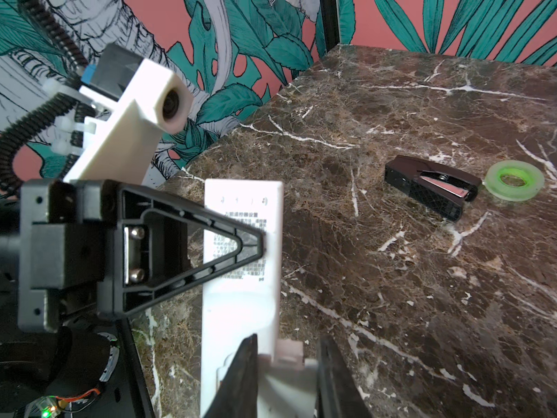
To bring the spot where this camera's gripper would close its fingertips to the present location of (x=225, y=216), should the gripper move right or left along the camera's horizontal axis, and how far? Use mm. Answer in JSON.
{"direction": "left", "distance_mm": 33}

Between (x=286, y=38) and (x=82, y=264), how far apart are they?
0.663 meters

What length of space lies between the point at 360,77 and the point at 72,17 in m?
0.507

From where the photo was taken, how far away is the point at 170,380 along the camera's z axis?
269mm

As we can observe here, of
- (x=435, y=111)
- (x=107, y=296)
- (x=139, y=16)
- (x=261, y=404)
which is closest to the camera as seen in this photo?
(x=261, y=404)

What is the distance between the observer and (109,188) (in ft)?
0.395

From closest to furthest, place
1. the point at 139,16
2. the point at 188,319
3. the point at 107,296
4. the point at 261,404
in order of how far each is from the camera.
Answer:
the point at 261,404
the point at 107,296
the point at 188,319
the point at 139,16

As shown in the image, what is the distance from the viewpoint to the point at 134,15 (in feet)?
1.358

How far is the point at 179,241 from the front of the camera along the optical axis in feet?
0.532

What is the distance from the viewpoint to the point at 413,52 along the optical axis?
50.4 cm

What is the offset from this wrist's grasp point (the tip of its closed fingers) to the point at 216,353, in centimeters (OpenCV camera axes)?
(-4.0, 2.9, 4.9)

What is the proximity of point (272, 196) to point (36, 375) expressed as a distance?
27.0 centimetres

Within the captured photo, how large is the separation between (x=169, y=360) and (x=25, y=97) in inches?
17.31

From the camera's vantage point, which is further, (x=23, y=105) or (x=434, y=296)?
(x=23, y=105)

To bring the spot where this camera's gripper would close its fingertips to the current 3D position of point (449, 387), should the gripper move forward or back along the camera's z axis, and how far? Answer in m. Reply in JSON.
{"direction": "back", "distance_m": 0.029}

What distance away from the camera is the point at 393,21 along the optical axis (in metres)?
0.536

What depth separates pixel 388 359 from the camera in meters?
0.216

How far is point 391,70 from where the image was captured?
48.8cm

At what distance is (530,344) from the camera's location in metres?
0.190

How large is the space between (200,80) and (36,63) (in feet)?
0.831

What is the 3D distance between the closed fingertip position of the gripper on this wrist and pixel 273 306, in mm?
49

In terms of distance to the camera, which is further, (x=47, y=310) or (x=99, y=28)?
(x=99, y=28)

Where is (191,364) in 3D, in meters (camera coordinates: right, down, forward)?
(-0.102, 0.171, 0.272)

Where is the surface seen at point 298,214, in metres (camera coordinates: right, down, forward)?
(0.030, 0.008, 0.351)

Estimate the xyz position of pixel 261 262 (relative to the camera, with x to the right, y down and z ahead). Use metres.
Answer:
(-0.010, 0.031, 0.142)

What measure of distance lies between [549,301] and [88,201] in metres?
0.358

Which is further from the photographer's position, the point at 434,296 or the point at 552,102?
the point at 552,102
